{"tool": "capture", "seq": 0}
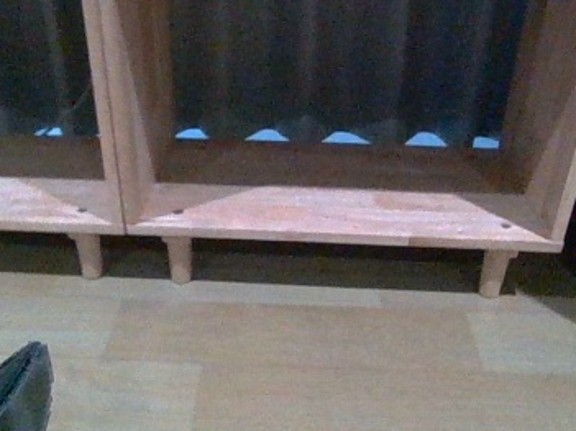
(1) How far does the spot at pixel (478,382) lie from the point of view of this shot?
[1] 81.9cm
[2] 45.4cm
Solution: [1] 81.9cm
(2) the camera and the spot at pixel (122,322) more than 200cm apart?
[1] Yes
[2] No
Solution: [2] No
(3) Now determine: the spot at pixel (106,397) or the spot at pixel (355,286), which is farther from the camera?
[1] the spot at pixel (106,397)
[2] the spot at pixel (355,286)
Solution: [2] the spot at pixel (355,286)
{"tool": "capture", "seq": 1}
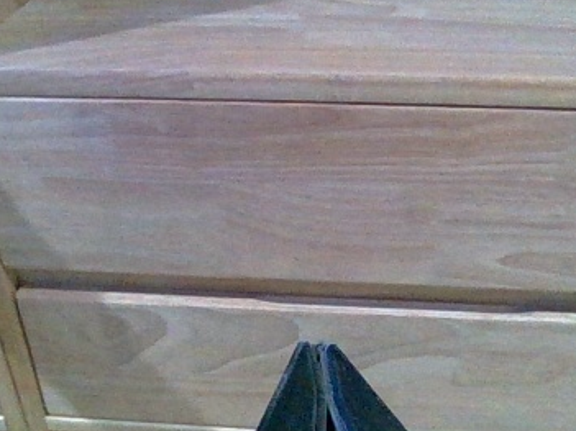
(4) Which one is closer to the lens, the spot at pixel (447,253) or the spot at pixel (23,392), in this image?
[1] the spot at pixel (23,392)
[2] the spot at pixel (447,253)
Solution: [2] the spot at pixel (447,253)
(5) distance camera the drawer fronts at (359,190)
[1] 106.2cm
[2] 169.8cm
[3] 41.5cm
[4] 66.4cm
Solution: [3] 41.5cm
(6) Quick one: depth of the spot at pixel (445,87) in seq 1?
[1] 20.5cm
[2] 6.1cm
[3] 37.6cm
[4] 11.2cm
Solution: [3] 37.6cm
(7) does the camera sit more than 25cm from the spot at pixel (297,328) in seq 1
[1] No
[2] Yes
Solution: [2] Yes
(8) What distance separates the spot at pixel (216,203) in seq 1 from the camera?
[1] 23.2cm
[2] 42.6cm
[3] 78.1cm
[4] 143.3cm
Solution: [2] 42.6cm
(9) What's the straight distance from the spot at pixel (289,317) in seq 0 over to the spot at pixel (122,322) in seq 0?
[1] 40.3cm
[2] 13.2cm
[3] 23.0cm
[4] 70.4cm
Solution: [3] 23.0cm
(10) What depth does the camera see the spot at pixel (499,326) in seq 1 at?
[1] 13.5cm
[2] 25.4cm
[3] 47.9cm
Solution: [3] 47.9cm
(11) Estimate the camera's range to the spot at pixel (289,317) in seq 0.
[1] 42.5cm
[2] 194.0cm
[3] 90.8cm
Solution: [3] 90.8cm
